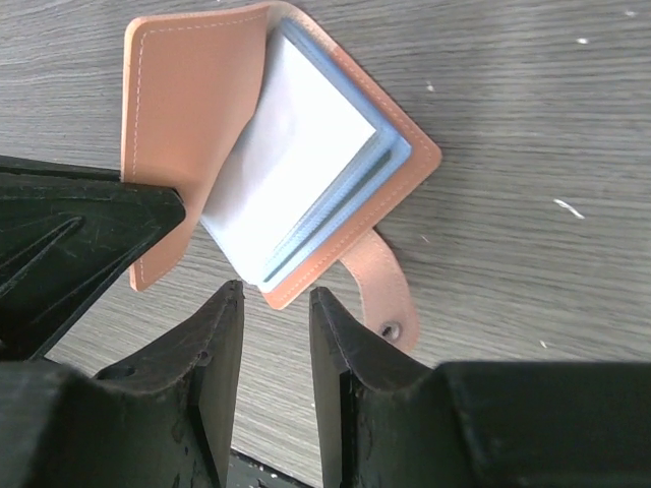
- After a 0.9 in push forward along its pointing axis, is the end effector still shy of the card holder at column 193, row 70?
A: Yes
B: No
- A
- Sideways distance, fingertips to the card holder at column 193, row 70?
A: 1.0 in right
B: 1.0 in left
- B
